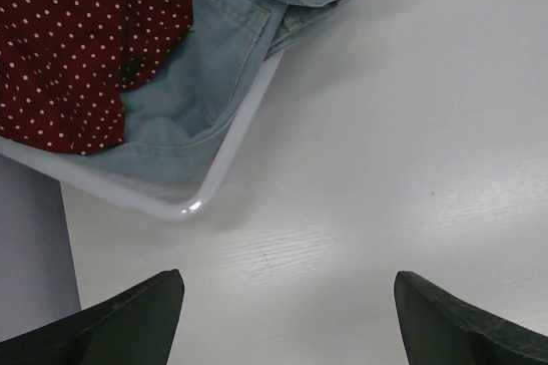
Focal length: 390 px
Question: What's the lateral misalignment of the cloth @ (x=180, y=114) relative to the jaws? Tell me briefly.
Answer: Maybe 11.7 centimetres to the left.

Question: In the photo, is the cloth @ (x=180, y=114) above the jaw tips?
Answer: Yes.

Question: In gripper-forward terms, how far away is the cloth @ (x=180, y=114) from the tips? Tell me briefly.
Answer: Approx. 26.3 centimetres.

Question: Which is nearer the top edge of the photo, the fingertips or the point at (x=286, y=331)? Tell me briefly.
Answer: The fingertips are nearer the top of the photo than the point at (x=286, y=331).

